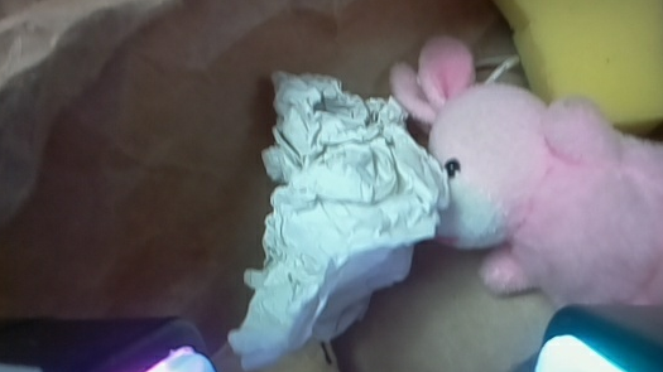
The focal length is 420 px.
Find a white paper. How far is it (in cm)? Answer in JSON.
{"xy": [340, 206], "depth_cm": 8.8}
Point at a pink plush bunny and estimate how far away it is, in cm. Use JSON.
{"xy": [581, 199], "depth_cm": 8.3}
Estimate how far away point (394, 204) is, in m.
0.081
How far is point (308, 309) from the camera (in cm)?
7.7
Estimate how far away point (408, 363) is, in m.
0.118
